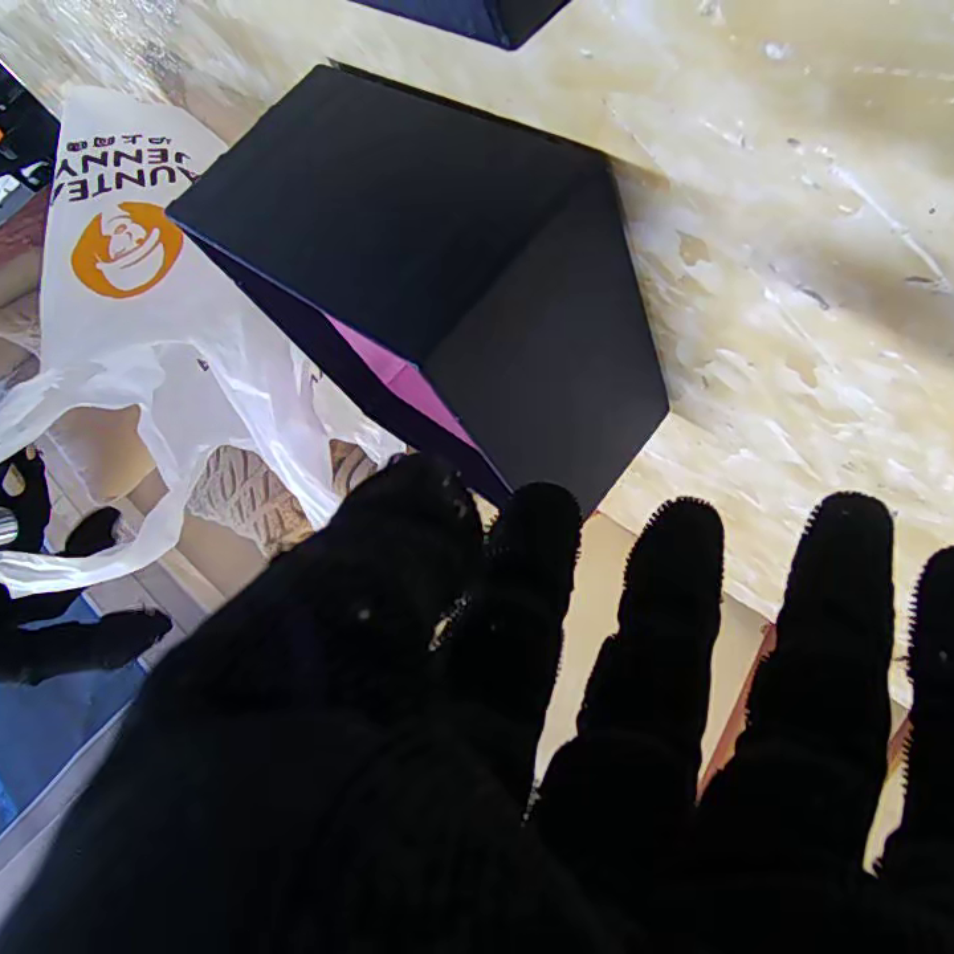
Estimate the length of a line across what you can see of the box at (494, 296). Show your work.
True size ≈ 17.6 cm
Opposite edges: (289, 91), (644, 446)
Apparent size = √((644 − 289)² + (446 − 91)²) = 502 px
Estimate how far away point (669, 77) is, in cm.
15.5
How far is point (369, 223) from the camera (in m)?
0.20
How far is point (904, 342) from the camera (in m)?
0.17
